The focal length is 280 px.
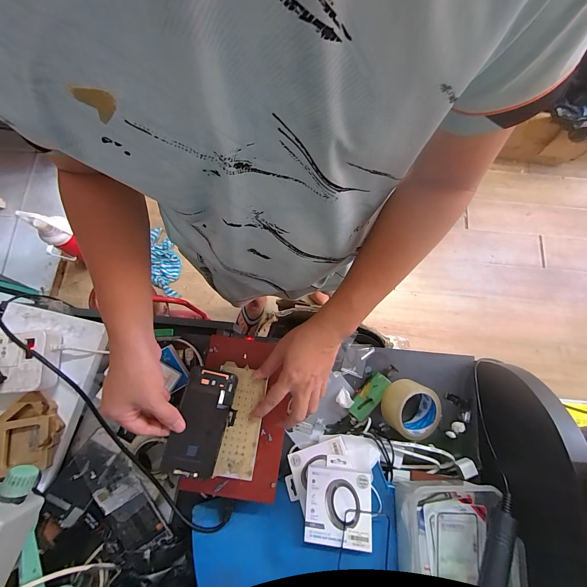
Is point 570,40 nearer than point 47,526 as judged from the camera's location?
Yes

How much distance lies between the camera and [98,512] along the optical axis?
478 millimetres

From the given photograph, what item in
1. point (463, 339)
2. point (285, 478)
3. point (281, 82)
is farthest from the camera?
point (463, 339)

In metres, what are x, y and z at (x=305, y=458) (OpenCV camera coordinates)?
(0.021, 0.299, 0.514)

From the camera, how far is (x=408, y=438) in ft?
1.72

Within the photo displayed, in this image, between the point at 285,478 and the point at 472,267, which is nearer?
the point at 285,478

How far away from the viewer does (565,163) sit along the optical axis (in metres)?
1.61

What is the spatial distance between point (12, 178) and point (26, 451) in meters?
1.84

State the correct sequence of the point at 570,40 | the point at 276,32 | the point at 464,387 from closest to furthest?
the point at 276,32 < the point at 570,40 < the point at 464,387

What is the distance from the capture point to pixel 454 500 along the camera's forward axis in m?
0.47

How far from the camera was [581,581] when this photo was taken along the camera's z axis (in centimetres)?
44.1

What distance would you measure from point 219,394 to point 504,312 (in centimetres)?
154.8

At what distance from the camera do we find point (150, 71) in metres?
0.16

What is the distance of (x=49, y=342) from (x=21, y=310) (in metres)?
0.11

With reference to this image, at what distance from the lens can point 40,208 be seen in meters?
1.57

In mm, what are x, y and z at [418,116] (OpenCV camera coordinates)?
(85, -120, 193)

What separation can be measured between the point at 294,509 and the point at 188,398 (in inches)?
11.61

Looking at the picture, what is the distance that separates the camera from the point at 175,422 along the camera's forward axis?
0.39 metres

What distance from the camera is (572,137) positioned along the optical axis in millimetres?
1353

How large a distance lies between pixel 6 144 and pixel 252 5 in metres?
2.34

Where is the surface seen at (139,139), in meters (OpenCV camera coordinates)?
(-0.109, -0.109, 0.200)

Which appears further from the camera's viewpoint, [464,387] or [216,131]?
[464,387]

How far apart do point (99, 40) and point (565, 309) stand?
193.2 cm
